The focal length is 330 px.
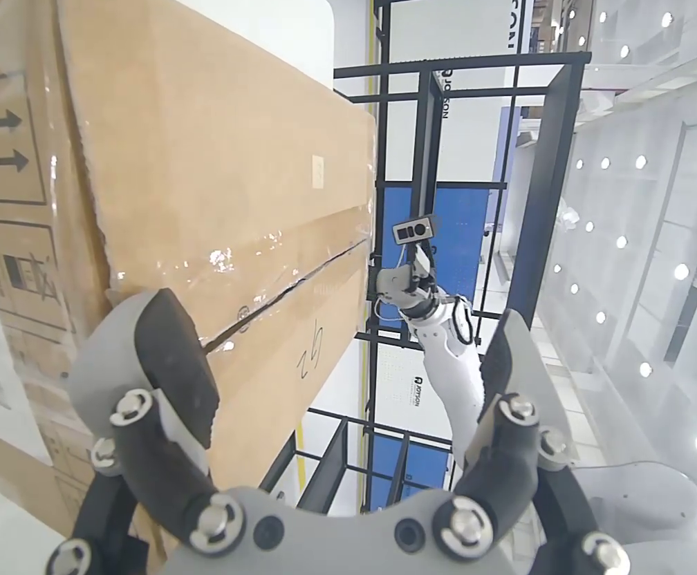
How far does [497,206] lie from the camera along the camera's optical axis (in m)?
2.684

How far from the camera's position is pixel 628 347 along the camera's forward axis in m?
4.354

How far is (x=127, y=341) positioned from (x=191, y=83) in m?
0.092

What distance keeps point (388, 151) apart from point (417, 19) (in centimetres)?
95.1

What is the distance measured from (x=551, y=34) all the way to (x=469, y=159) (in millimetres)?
3024

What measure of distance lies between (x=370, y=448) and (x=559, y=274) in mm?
4263

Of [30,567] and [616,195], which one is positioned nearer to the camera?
[30,567]

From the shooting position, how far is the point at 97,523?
0.210ft

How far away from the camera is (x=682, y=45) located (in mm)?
3237

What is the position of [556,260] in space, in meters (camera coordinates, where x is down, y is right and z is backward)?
(-0.449, 3.498, -5.580)

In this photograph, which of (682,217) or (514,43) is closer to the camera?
(514,43)

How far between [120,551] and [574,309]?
6.247 meters

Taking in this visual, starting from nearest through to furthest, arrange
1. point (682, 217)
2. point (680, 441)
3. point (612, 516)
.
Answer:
1. point (612, 516)
2. point (680, 441)
3. point (682, 217)

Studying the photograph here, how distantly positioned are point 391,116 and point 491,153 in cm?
88.9

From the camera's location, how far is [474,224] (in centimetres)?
278.3

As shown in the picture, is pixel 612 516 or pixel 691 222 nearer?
pixel 612 516

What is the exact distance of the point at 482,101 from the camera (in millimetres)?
2488

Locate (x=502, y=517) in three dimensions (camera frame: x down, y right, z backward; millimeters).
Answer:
(43, 29, -59)

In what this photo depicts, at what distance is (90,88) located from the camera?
8.3 cm

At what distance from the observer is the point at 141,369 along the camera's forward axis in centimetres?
7.6

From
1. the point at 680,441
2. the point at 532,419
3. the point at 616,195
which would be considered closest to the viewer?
the point at 532,419

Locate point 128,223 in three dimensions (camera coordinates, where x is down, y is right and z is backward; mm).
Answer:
(-19, -66, -97)

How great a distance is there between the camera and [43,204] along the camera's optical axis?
8.5 centimetres
